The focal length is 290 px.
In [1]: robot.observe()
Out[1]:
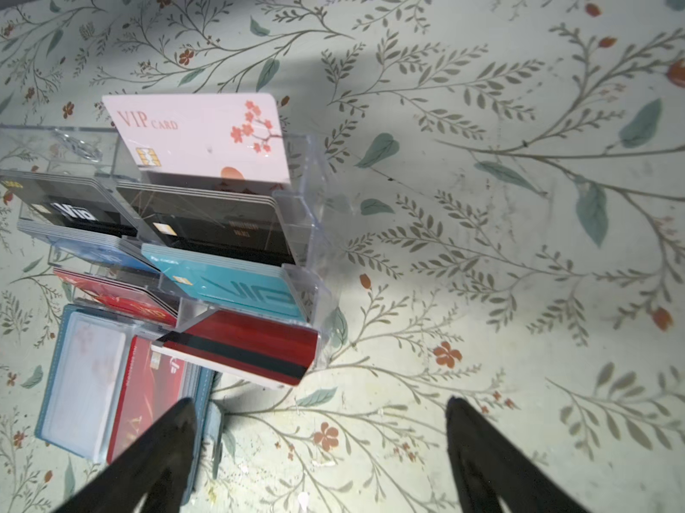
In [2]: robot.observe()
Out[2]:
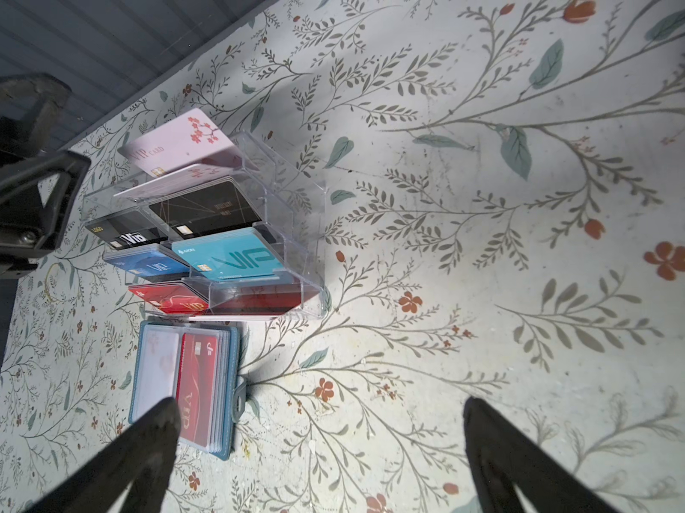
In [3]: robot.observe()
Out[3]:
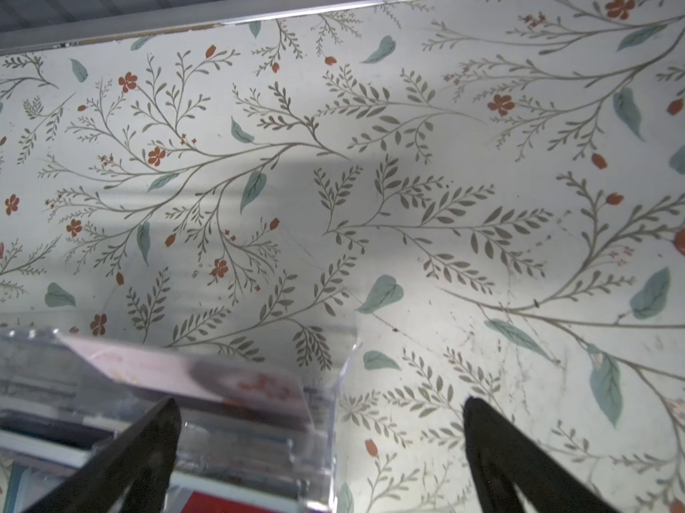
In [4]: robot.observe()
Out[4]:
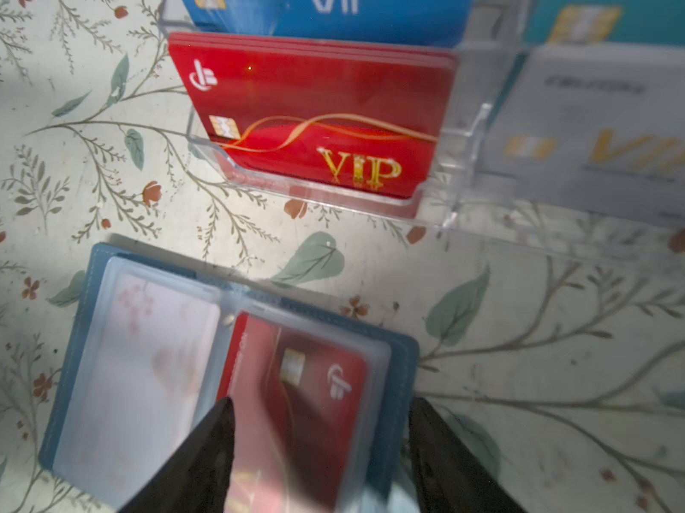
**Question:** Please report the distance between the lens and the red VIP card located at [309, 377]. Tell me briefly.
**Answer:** 0.107 metres.

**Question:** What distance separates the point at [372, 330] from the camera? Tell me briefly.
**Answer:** Close to 0.115 metres.

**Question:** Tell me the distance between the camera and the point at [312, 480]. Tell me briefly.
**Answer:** Close to 0.105 metres.

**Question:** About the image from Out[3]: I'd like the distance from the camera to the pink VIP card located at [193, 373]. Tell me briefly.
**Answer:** Depth: 0.092 metres.

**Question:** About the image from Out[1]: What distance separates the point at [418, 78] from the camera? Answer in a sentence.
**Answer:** The point at [418, 78] sits about 0.207 metres away.

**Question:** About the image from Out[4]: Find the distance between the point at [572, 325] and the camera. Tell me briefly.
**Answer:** Roughly 0.107 metres from the viewpoint.

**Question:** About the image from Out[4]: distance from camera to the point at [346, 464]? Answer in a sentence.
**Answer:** I'd say 0.103 metres.

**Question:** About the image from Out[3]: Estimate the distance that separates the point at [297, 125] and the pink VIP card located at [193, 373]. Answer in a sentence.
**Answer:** It's about 0.177 metres.

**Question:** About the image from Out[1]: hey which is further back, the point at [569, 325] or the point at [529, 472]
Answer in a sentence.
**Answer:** The point at [569, 325] lies farther out.

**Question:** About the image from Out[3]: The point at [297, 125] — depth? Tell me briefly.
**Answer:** Maybe 0.213 metres.

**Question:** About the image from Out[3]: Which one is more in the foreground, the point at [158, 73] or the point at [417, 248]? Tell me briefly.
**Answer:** Should be the point at [417, 248].

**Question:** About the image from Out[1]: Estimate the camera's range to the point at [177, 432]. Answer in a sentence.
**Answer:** That's 0.077 metres.

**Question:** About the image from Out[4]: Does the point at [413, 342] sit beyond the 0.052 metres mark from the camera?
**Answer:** Yes

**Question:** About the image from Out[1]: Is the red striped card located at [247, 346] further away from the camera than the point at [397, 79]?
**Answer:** No

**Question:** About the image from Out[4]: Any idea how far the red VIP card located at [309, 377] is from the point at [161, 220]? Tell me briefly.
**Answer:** 0.102 metres or so.

